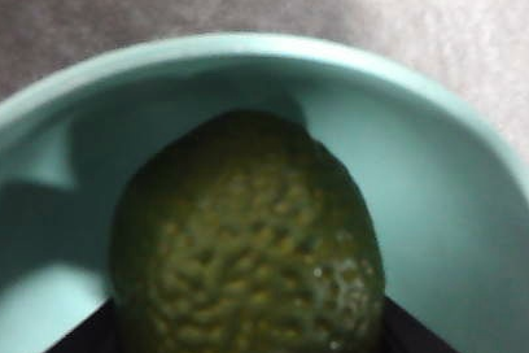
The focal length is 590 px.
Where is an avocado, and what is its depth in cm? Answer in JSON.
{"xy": [246, 273], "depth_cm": 8.4}
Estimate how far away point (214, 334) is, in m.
0.084
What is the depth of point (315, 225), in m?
0.087
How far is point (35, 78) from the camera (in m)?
0.135
